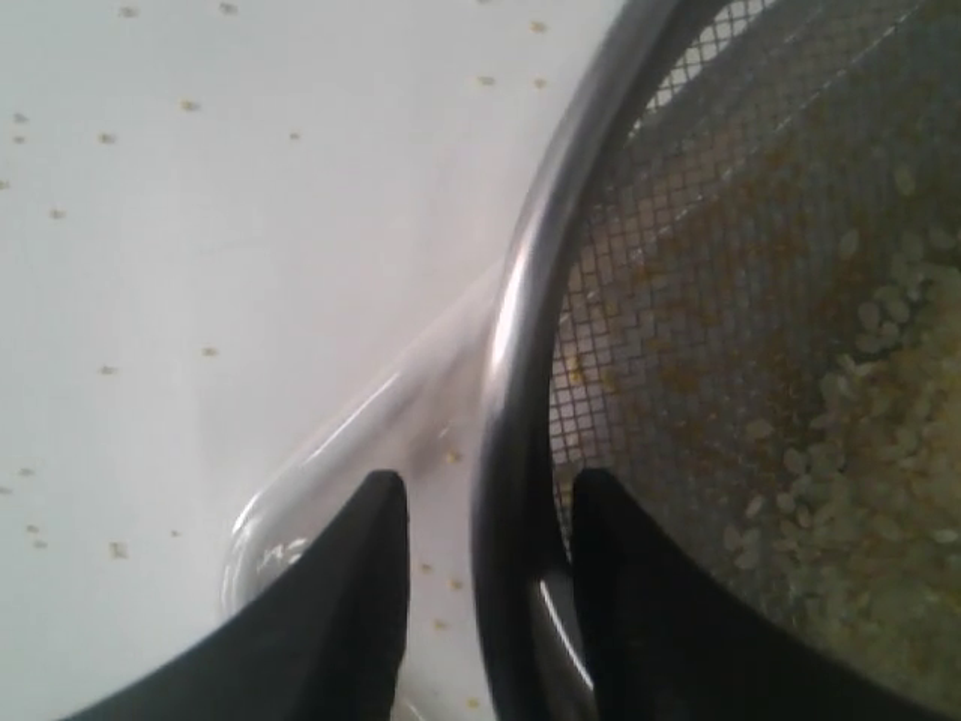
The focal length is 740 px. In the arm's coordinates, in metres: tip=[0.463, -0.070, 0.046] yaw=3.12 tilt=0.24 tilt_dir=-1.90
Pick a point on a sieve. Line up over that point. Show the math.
Sieve: pixel (736, 259)
Going straight down, the gripper lands at: (479, 477)
Offset right in the picture ≈ 0.044 m
Offset up in the picture ≈ 0.042 m
Picture right, in the arm's axes = (cos(yaw), sin(yaw)) = (cos(3.12), sin(3.12)) = (-1.000, 0.022)
Picture up, in the arm's axes = (-sin(yaw), cos(yaw)) = (-0.022, -1.000)
Move = offset right × picture right + offset up × picture up = 0.044 × (-1.000, 0.022) + 0.042 × (-0.022, -1.000) = (-0.045, -0.041) m
Goal = tip + move = (0.463, -0.070) + (-0.045, -0.041) = (0.418, -0.111) m
Length of the move = √((-0.045)² + (-0.041)²) = 0.061 m
Lined up before moving (within 0.02 m)? 0.061 ≥ 0.02, so no
